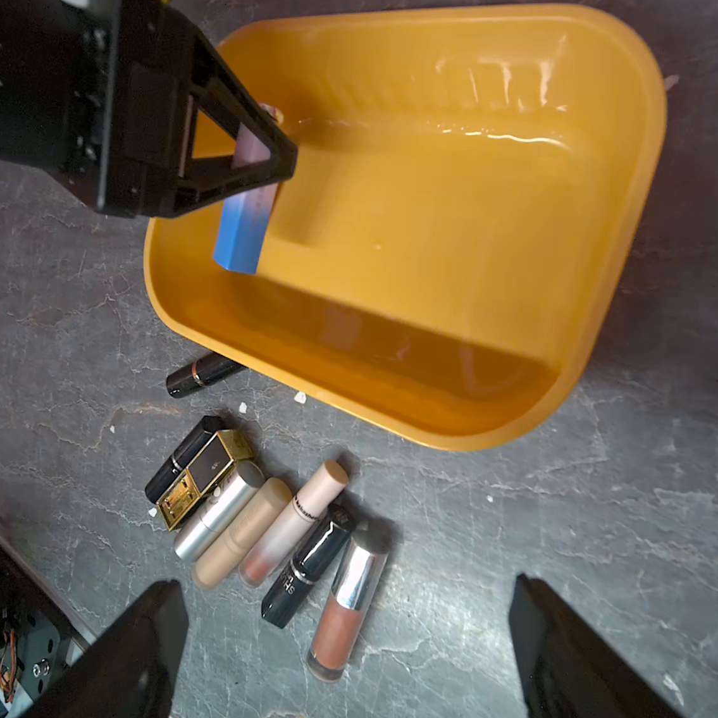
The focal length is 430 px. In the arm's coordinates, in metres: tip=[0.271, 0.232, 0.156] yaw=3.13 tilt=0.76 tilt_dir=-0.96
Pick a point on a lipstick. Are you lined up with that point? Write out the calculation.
Lipstick: at (319, 551)
Where the gripper would land if it went straight down: (480, 503)
Error right in the image ~ -0.087 m
Error up in the image ~ -0.030 m
Image right, in the arm's axes = (cos(yaw), sin(yaw)) = (cos(3.13), sin(3.13)) = (-1.000, 0.012)
Image up, in the arm's axes = (-sin(yaw), cos(yaw)) = (-0.012, -1.000)
Move = error right * image right + error up * image up = -0.087 * (-1.000, 0.012) + (-0.030) * (-0.012, -1.000) = (0.087, 0.029) m
Target = tip + move = (0.271, 0.232) + (0.087, 0.029) = (0.358, 0.261) m
Distance to move = sqrt(0.087**2 + 0.029**2) = 0.092 m
Lined up (within 0.02 m)? 0.092 >= 0.02, so no
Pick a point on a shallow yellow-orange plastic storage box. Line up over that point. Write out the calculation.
Shallow yellow-orange plastic storage box: at (474, 126)
Where the gripper would land if it went straight down: (480, 503)
Error right in the image ~ 0.007 m
Error up in the image ~ 0.186 m
Image right, in the arm's axes = (cos(yaw), sin(yaw)) = (cos(3.13), sin(3.13)) = (-1.000, 0.012)
Image up, in the arm's axes = (-sin(yaw), cos(yaw)) = (-0.012, -1.000)
Move = error right * image right + error up * image up = 0.007 * (-1.000, 0.012) + 0.186 * (-0.012, -1.000) = (-0.009, -0.186) m
Target = tip + move = (0.271, 0.232) + (-0.009, -0.186) = (0.262, 0.046) m
Distance to move = sqrt((-0.009)**2 + (-0.186)**2) = 0.186 m
Already lined up (within 0.02 m)? 0.186 >= 0.02, so no
